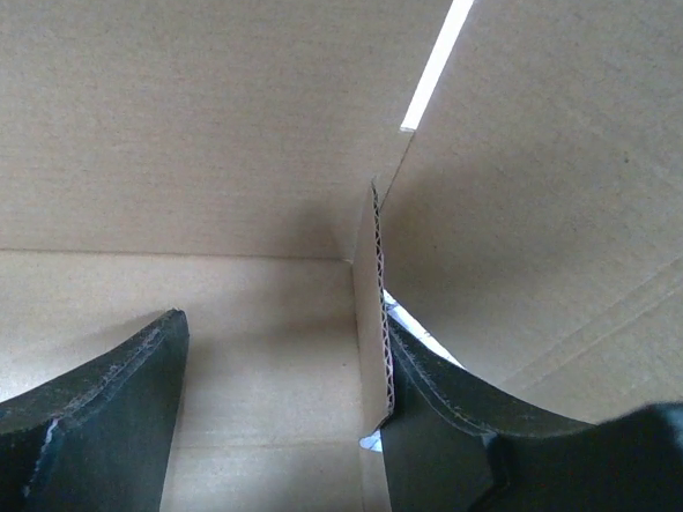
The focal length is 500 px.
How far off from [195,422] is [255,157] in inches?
3.05

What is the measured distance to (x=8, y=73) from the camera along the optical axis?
0.305 feet

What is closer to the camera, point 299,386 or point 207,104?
point 207,104

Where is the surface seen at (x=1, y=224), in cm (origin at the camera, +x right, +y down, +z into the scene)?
(-9.7, -0.9, 13.5)

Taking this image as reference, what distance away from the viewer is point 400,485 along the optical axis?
0.345 feet

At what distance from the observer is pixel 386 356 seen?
0.119 metres

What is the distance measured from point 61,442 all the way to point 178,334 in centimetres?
6.7

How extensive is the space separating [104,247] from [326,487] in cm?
9.9

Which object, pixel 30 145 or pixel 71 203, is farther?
pixel 71 203

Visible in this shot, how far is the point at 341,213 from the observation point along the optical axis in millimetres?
152

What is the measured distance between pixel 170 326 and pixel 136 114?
2.09 inches

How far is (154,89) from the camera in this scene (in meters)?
0.101

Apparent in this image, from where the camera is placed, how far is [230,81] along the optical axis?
102 mm

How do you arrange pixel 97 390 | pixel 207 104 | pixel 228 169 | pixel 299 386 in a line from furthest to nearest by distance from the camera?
pixel 299 386 > pixel 228 169 > pixel 207 104 > pixel 97 390

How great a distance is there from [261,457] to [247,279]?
5.5cm

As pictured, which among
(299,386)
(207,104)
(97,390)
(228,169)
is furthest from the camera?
(299,386)

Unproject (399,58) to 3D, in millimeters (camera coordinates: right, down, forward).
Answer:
(12, -40, 104)

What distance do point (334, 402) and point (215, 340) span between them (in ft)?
0.137

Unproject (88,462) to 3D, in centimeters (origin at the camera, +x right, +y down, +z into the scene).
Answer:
(-3.9, 3.2, 7.4)

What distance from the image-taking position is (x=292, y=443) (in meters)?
0.147

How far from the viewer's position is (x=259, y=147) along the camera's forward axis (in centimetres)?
12.2

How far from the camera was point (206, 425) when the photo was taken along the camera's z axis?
0.465 ft
